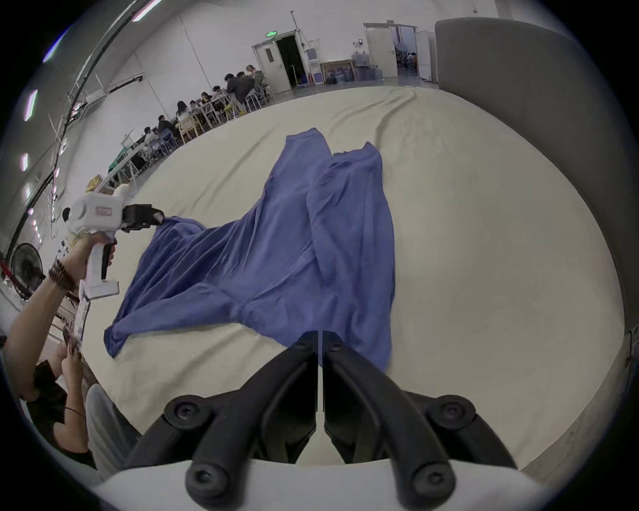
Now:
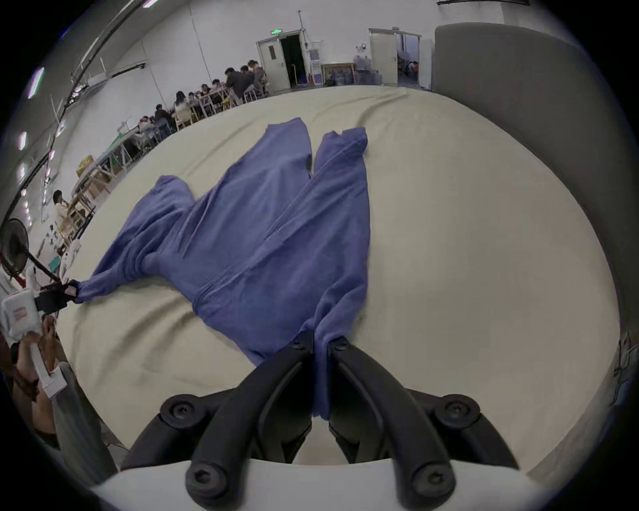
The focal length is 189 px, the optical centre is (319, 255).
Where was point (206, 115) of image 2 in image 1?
[209, 122]
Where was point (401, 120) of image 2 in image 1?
[416, 130]
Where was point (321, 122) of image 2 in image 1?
[340, 134]
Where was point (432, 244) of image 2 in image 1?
[456, 266]
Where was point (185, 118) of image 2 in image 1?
[189, 128]
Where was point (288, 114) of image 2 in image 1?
[303, 125]
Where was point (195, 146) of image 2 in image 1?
[212, 161]
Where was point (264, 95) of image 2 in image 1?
[266, 99]
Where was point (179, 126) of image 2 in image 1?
[183, 135]
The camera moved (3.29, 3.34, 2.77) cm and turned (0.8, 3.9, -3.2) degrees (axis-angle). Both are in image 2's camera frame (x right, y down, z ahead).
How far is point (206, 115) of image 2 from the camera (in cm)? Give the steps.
Same point in image 1: (209, 122)
Lens distortion: too large to triangulate
Estimated depth ≈ 367.6 cm
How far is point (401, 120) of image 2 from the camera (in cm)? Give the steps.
Same point in image 1: (416, 130)
Lens distortion: too large to triangulate
Estimated depth ≈ 34.4 cm
